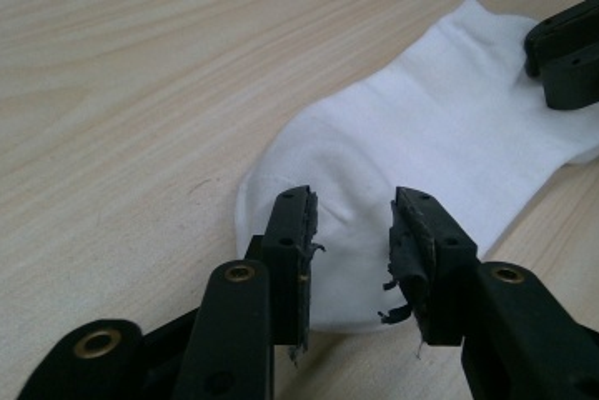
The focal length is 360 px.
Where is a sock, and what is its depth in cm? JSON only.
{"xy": [435, 125], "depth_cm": 15.2}
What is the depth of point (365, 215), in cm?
10.2
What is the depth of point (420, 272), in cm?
7.3
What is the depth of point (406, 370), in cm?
10.8
